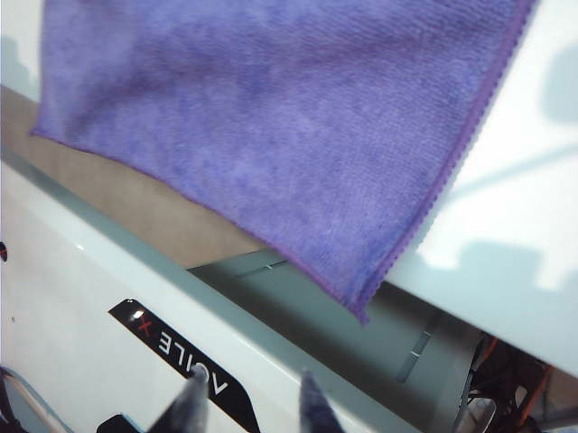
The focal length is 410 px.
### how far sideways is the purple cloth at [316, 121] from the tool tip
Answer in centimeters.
right 1.6

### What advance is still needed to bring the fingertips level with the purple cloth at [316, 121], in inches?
4.4

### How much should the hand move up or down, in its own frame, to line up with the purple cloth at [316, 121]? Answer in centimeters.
up 2.4

